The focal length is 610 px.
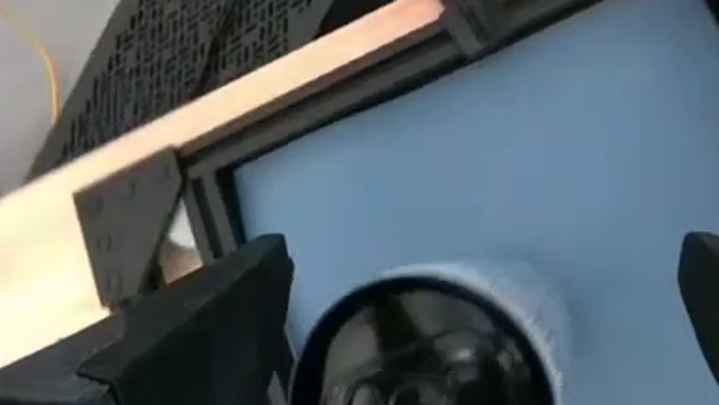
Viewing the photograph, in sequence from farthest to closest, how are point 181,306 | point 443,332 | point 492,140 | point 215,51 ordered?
point 215,51 > point 492,140 > point 443,332 > point 181,306

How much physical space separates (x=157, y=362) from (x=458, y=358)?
0.082 m

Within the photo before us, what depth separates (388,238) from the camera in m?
0.275

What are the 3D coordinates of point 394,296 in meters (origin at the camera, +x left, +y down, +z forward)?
(-0.009, 0.022, 0.148)

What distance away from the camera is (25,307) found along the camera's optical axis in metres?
0.323

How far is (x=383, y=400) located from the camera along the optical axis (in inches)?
5.57

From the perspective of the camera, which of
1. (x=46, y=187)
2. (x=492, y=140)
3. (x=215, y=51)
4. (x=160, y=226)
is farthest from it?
(x=215, y=51)

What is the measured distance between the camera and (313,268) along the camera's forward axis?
0.933 ft

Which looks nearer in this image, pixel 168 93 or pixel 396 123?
pixel 396 123

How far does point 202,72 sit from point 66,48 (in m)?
0.901

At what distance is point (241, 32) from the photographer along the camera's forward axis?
632mm

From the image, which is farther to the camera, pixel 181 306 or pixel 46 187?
pixel 46 187

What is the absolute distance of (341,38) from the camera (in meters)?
0.294

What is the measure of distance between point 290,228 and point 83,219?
0.337ft

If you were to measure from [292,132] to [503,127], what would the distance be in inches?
3.84

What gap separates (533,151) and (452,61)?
2.18 inches

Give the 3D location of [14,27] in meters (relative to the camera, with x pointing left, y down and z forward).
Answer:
(0.768, -0.394, 1.425)

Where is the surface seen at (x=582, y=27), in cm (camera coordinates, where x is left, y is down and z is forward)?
(-10.2, -8.0, 26.4)

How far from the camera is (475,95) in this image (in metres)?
0.272

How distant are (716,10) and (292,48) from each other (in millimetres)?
436

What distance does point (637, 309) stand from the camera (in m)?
0.242

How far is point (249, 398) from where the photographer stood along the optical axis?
9.5 cm
